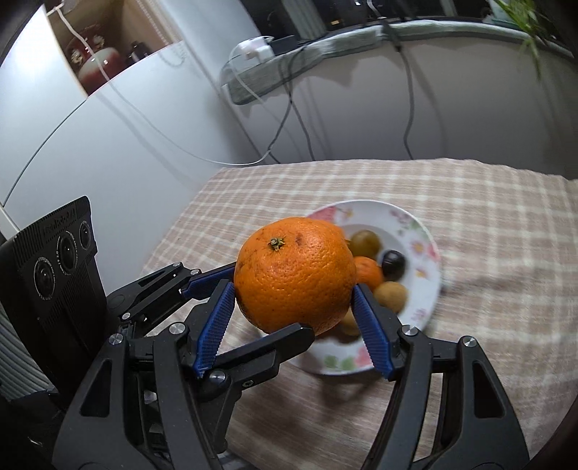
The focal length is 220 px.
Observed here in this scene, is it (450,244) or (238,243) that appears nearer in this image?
(450,244)

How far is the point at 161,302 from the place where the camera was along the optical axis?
126 millimetres

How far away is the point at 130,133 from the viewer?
1.248 feet

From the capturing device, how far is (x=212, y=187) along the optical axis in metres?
0.521

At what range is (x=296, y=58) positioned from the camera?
361 mm

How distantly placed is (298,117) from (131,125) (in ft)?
1.350

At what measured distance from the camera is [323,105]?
0.445 m

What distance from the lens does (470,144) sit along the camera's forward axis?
31.6 centimetres

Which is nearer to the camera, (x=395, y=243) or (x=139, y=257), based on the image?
(x=395, y=243)

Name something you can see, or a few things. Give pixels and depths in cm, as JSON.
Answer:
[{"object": "greenish fruit", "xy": [366, 243], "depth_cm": 20.1}, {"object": "plate", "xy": [415, 224], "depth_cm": 18.6}, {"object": "large orange", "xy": [294, 275], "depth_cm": 10.1}, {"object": "tan fruit", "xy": [390, 297], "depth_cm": 15.2}, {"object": "dark fruit", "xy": [393, 266], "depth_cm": 17.9}]

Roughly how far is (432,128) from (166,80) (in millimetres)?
632

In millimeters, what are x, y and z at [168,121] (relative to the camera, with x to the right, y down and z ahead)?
(-304, -268, 449)

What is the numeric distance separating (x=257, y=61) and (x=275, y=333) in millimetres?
608

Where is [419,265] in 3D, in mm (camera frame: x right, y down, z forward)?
(111, 31, 168)

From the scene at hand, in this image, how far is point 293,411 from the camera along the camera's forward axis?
147mm

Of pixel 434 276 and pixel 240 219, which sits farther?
pixel 240 219

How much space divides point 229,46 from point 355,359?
0.800 m

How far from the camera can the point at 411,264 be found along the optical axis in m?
0.176
